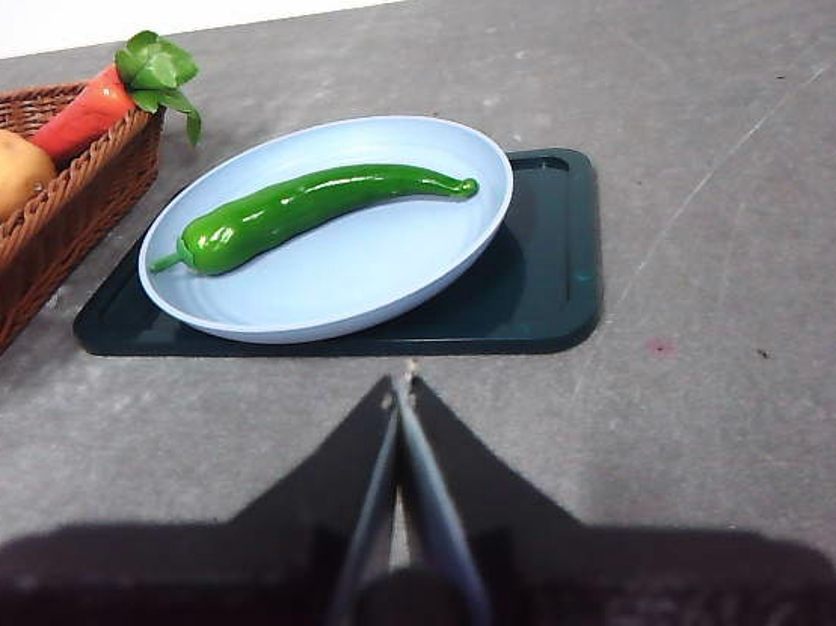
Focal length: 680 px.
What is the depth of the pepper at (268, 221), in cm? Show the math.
Real size ~ 14.3 cm
Edges: (176, 250), (434, 171)
Apparent size = sqrt((434 - 176)**2 + (250 - 171)**2) = 270 px
Distance from the camera = focal length * real size / apparent size = 680 * 14.3 / 270 = 36.0 cm
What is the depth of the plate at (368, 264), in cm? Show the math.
Real size ~ 18.5 cm
Edges: (146, 291), (511, 169)
Apparent size = sqrt((511 - 146)**2 + (291 - 169)**2) = 385 px
Distance from the camera = focal length * real size / apparent size = 680 * 18.5 / 385 = 32.7 cm
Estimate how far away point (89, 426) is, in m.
0.30
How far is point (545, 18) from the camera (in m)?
0.60
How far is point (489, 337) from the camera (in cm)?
29.1
